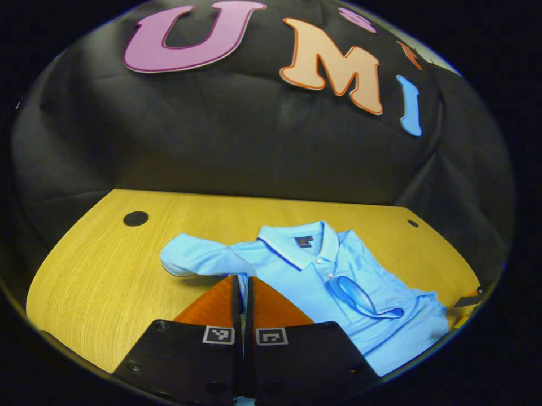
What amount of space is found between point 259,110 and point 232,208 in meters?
0.253

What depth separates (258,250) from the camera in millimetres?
279

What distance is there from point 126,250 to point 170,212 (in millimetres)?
136

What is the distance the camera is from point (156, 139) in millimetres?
318

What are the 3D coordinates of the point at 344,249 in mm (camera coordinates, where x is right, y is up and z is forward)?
(144, -99, 317)

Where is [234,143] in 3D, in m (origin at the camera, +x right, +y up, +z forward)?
(-0.077, 0.149, 0.370)

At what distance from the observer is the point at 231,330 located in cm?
6.0

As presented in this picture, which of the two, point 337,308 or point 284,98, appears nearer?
point 337,308

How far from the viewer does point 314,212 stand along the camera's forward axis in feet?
1.466

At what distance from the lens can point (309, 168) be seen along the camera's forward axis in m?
0.442

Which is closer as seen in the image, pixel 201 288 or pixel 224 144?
pixel 201 288

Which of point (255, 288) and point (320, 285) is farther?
point (320, 285)

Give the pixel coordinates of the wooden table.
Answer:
[100, 282]

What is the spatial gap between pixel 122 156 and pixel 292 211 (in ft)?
1.467

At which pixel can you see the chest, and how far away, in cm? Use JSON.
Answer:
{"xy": [296, 290], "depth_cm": 21.9}

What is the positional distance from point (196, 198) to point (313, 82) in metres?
0.421

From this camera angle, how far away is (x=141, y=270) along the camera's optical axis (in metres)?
0.175

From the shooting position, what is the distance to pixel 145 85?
0.236 metres

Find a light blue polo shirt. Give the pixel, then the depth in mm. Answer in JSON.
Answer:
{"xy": [337, 287], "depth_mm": 216}

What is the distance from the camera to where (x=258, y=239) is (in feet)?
0.989
